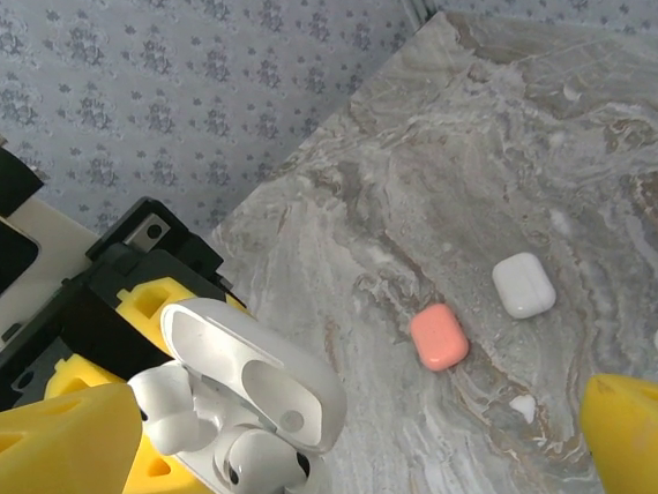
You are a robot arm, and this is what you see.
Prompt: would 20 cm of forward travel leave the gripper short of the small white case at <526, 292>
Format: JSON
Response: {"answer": true}

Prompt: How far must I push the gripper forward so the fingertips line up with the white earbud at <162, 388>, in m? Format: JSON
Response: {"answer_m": 0.013}

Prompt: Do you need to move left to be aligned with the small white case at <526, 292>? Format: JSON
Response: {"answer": false}

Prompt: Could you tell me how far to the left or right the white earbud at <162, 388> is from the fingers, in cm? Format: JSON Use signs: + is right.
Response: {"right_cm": -4.8}

